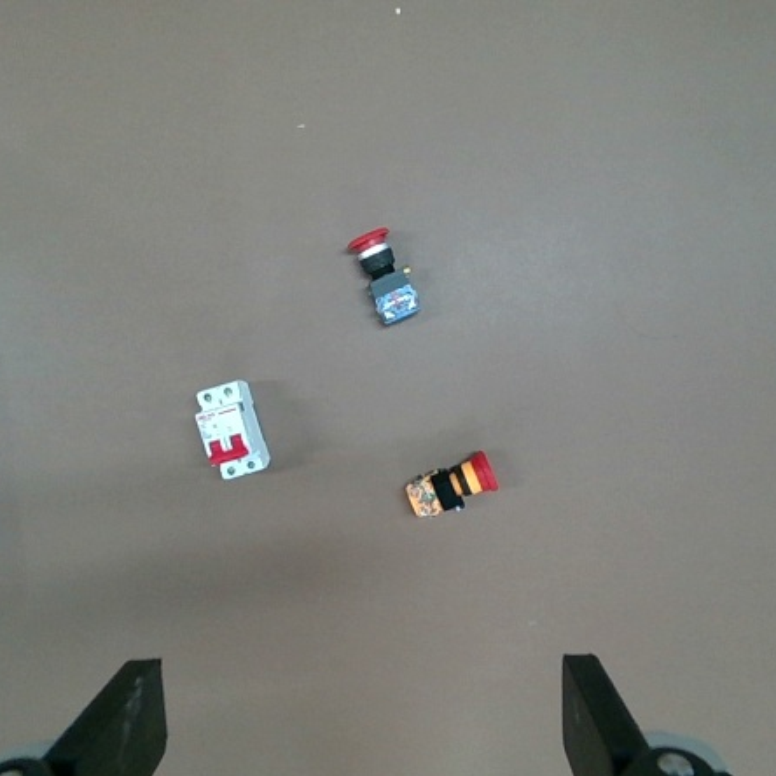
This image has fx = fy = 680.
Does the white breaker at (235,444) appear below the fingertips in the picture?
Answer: No.
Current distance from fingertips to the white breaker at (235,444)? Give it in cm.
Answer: 40.0 cm away.
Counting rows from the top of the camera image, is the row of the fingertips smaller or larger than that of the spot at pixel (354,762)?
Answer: The row number is smaller for the fingertips.
